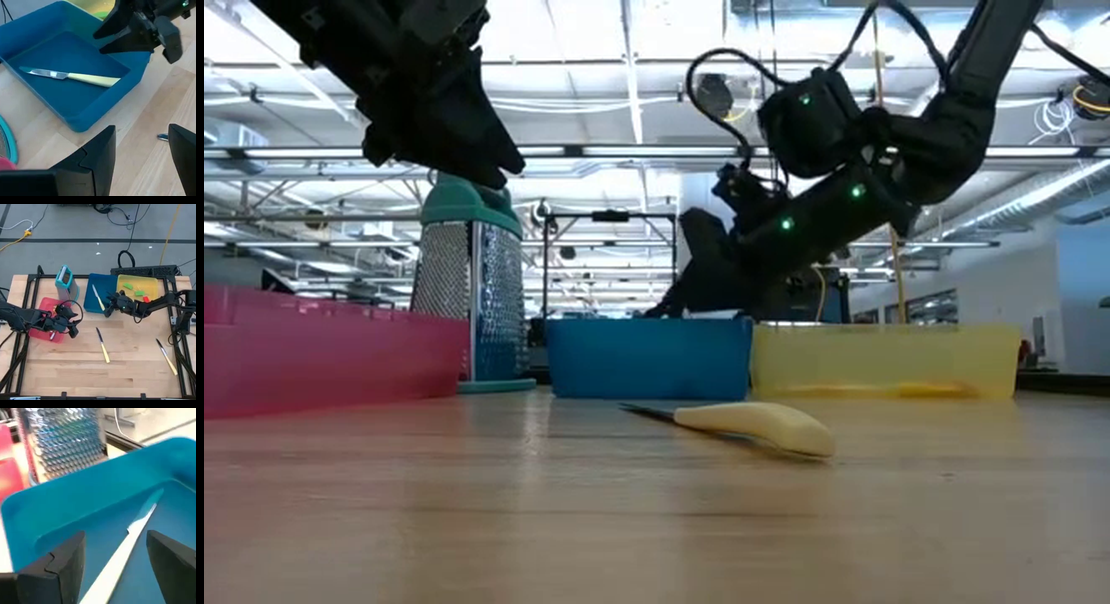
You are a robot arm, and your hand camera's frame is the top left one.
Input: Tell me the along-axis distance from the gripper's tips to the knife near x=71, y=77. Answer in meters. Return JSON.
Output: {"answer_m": 0.235}
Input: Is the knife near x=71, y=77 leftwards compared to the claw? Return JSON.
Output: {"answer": true}
